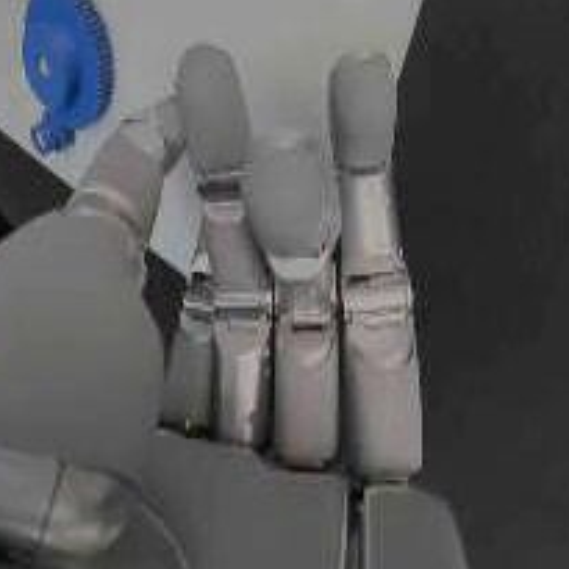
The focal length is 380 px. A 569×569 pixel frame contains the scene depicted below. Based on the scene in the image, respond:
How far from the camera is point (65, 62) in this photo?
0.427ft

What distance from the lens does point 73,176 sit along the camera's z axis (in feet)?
0.64

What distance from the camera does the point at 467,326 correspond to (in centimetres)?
15.4

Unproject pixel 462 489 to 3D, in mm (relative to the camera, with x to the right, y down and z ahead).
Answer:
(106, 93, 206)

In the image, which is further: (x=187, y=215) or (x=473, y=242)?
(x=187, y=215)

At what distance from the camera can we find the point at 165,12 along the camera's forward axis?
12.3 cm

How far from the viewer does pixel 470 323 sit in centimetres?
15.2

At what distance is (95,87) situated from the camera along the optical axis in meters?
0.14

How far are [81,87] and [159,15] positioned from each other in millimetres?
49

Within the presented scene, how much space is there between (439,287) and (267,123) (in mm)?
85

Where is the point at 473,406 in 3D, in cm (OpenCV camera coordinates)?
(9.1, 4.6, 17.3)

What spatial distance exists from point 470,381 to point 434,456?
2.06 inches

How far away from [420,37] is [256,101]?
0.196 feet

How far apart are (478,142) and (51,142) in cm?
19.5

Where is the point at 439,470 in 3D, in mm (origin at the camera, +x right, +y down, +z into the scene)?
(91, 82, 205)

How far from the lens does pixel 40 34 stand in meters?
0.13

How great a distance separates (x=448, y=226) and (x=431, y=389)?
71mm

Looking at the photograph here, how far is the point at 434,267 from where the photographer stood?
0.484 feet

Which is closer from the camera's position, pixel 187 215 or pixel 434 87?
pixel 434 87

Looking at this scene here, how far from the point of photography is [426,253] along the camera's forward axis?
0.15 meters
